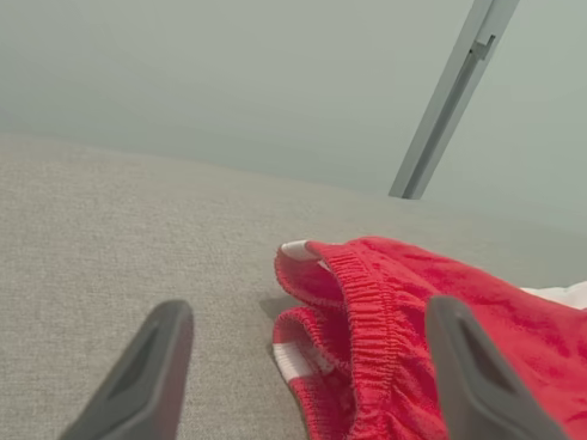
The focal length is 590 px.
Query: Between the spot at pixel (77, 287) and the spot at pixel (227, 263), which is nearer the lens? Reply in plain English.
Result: Of the spot at pixel (227, 263) and the spot at pixel (77, 287), nearest the camera position is the spot at pixel (77, 287).
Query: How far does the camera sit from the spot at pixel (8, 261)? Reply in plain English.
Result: Seen from the camera, the spot at pixel (8, 261) lies at a depth of 26.7 cm.
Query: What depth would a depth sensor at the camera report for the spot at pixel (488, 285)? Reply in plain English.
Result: Measured from the camera, the spot at pixel (488, 285) is 29.7 cm away.
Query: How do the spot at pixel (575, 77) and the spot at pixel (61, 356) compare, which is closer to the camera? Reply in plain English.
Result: Looking at the spot at pixel (575, 77) and the spot at pixel (61, 356), what sits nearer the lens is the spot at pixel (61, 356).
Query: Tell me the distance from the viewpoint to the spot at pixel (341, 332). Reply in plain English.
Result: In camera coordinates, the spot at pixel (341, 332) has a depth of 24.0 cm.
